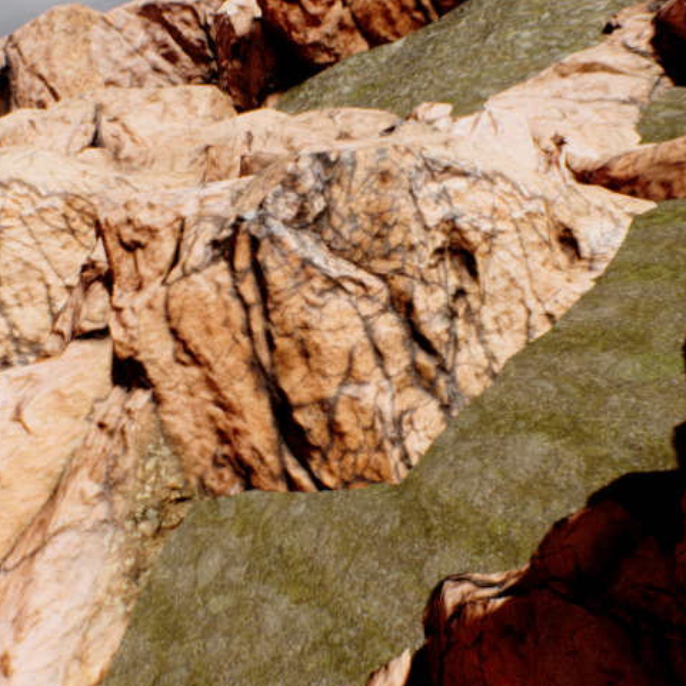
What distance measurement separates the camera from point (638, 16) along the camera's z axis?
77.2 ft

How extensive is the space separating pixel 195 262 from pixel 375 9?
140ft

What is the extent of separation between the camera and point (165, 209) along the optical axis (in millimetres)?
15291

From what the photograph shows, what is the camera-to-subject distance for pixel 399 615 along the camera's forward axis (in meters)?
9.54

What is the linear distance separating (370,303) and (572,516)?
6.48m

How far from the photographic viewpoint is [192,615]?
474 inches

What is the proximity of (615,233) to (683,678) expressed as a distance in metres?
12.6

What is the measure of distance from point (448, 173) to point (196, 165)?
23672 mm

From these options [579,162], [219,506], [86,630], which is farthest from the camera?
[579,162]

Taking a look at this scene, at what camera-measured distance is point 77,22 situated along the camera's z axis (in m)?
66.0

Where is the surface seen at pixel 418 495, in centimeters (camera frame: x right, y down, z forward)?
(180, 363, 1144)

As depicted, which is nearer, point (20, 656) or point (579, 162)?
point (20, 656)

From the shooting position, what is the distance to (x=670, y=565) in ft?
25.3

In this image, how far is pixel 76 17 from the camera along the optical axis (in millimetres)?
65861

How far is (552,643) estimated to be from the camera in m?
6.98

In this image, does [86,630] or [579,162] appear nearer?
[86,630]

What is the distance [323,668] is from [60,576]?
319 inches

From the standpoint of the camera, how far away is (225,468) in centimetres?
1438

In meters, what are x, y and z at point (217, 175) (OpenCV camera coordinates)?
(-7.77, -10.47, 27.46)

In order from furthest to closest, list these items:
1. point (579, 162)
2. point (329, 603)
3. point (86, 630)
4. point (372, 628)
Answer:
point (579, 162)
point (86, 630)
point (329, 603)
point (372, 628)

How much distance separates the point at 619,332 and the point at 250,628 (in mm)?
11617

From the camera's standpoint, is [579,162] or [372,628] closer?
[372,628]

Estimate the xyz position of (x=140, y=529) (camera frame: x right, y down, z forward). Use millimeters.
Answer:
(-5973, 5441, 13832)
